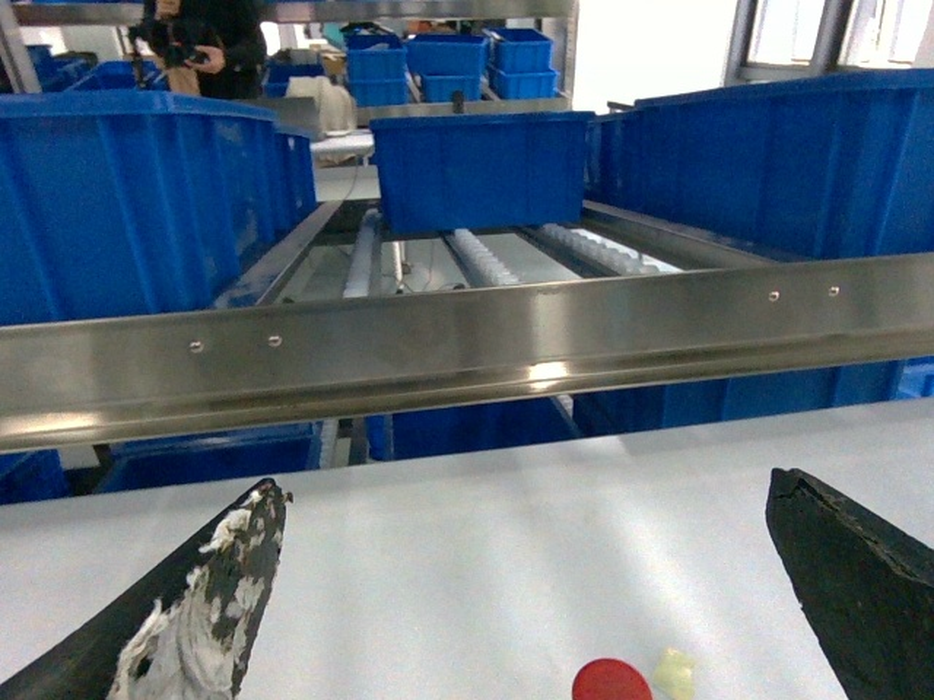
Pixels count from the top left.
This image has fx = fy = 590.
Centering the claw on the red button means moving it 5 cm right and 20 cm down.
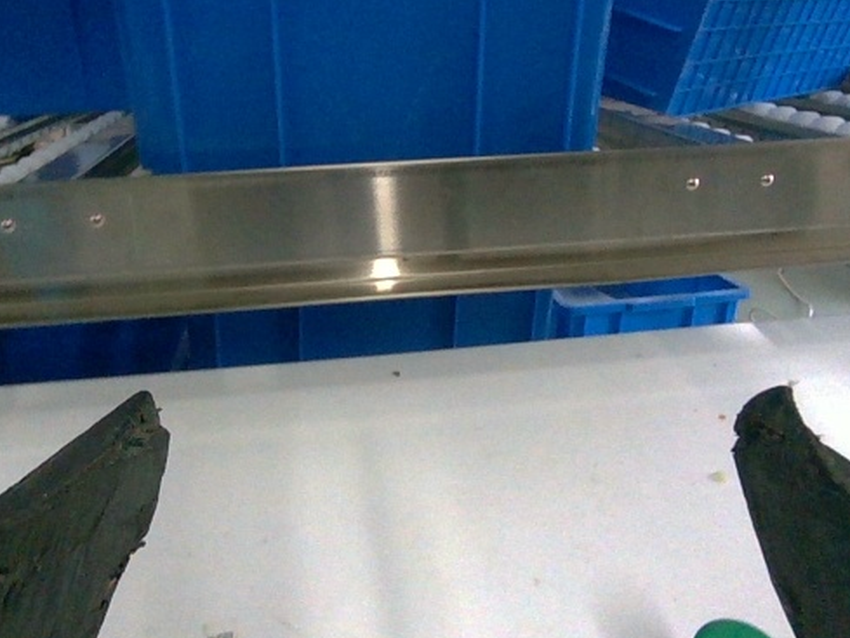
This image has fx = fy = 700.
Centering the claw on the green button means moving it 13 cm right and 19 cm down.
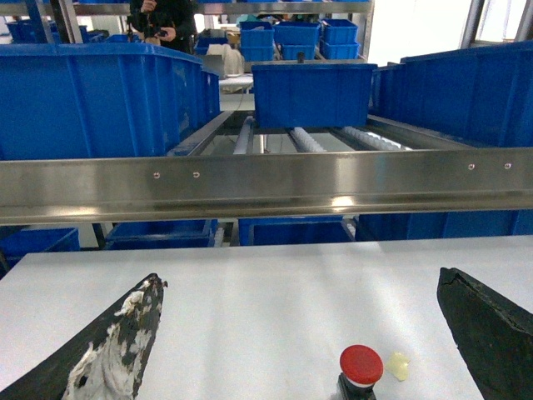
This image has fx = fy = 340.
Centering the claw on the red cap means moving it 7 cm right and 20 cm down.
